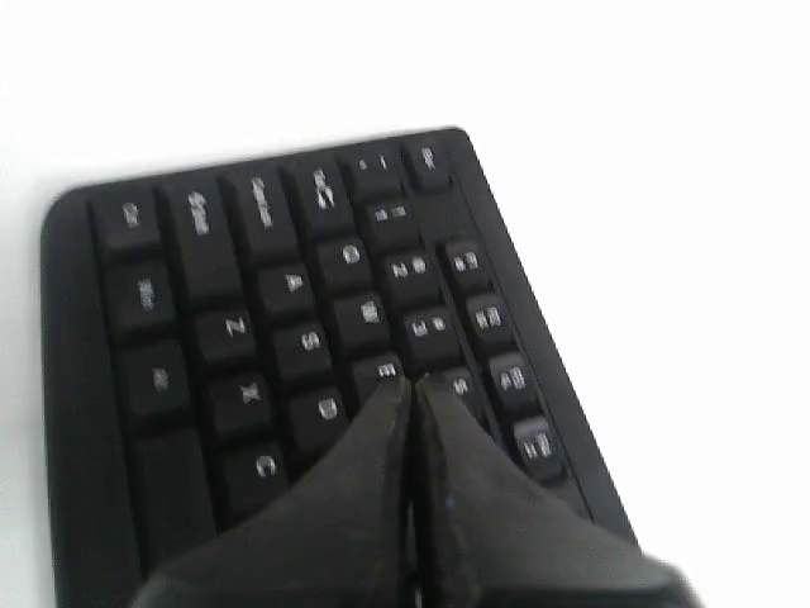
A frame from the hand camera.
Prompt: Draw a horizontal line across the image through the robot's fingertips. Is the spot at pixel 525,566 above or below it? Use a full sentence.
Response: The spot at pixel 525,566 appears below the robot's fingertips in the image.

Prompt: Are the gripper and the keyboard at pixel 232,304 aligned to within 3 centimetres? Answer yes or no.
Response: No

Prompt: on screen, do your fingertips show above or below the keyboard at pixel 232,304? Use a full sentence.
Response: The fingertips appear below the keyboard at pixel 232,304 in the picture.

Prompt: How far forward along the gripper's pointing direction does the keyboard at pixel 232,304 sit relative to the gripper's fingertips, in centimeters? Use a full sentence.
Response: The gripper's remaining advance to be level with the keyboard at pixel 232,304 is 6.6 centimetres.

